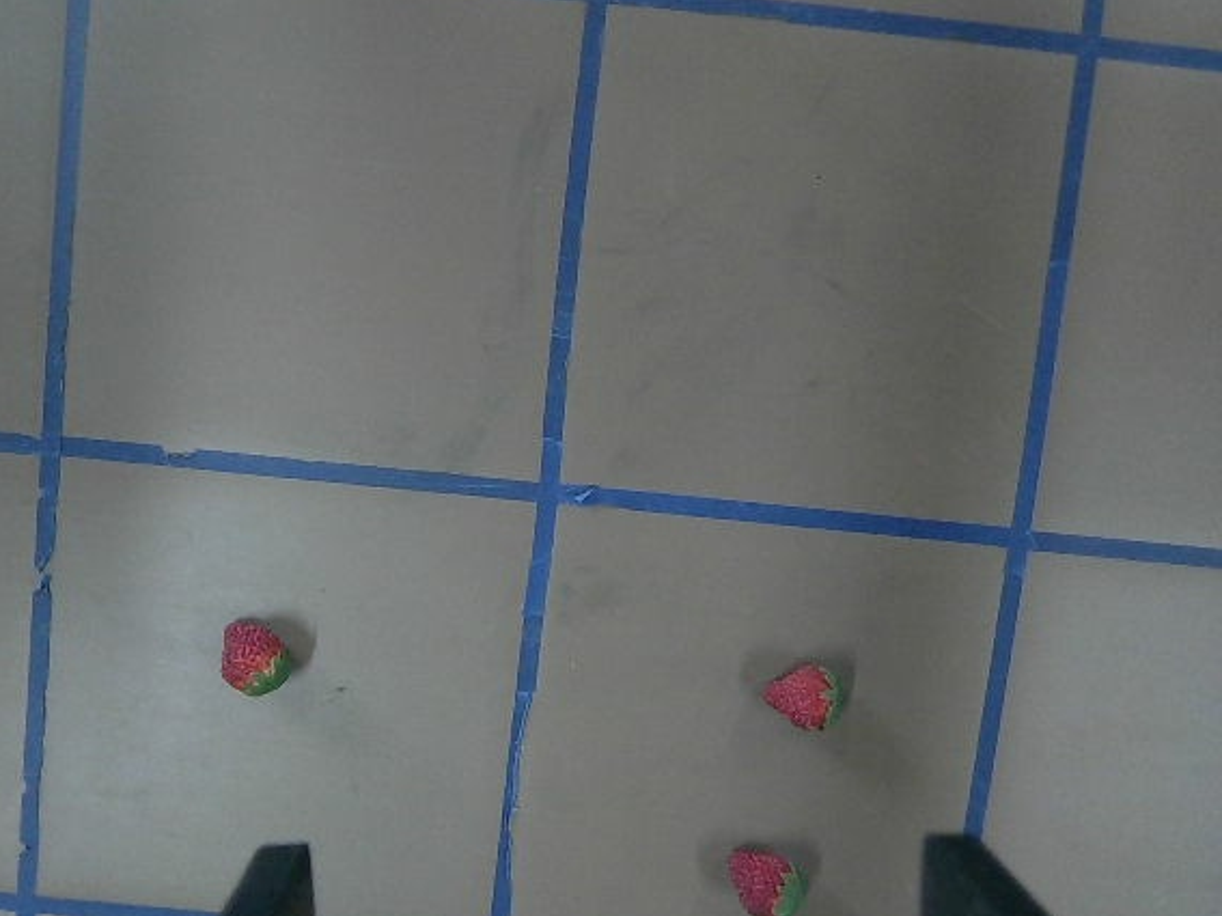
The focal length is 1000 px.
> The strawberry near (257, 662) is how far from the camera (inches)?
18.6 in.
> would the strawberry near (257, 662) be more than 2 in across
no
